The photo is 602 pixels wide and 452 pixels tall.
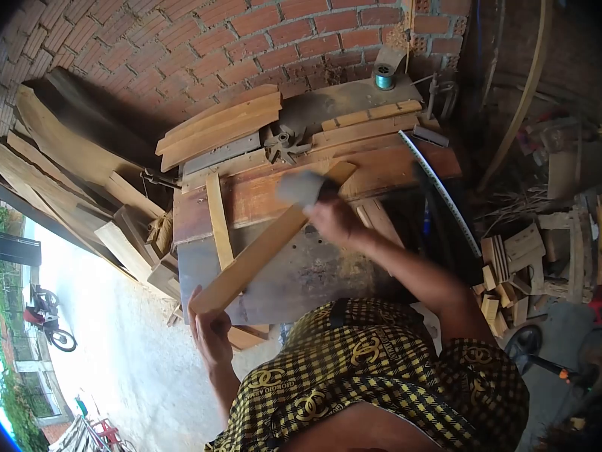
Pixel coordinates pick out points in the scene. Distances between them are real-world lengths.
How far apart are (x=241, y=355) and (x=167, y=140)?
1.345m

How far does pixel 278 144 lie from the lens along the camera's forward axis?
63.2cm

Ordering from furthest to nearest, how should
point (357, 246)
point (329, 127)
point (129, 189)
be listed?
point (129, 189) → point (329, 127) → point (357, 246)

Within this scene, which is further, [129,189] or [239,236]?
[129,189]

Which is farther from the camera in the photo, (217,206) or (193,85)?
(193,85)

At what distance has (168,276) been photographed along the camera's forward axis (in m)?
0.970

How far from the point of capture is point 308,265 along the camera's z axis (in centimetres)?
58.0

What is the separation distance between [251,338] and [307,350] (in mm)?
1234

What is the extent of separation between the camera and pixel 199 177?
0.706m

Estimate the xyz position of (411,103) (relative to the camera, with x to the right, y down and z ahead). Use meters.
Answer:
(0.334, -0.371, 0.572)

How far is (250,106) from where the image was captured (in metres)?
0.653

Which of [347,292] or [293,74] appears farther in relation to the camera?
[293,74]

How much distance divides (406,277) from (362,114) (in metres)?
0.484

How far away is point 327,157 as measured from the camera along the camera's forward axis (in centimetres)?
60.5

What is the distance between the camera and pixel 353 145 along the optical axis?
59.3 centimetres

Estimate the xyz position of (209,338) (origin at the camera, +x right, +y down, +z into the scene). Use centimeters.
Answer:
(-14.0, 17.2, 30.4)

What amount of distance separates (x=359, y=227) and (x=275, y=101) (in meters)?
0.481

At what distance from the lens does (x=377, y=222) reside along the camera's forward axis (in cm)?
50.7

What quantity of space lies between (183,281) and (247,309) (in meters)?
0.266

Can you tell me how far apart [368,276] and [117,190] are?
125.2 centimetres

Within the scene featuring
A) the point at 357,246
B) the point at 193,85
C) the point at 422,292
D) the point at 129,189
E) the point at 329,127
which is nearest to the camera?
the point at 422,292

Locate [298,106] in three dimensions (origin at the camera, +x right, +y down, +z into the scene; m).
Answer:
(-0.008, -0.391, 0.690)

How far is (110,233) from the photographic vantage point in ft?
3.398
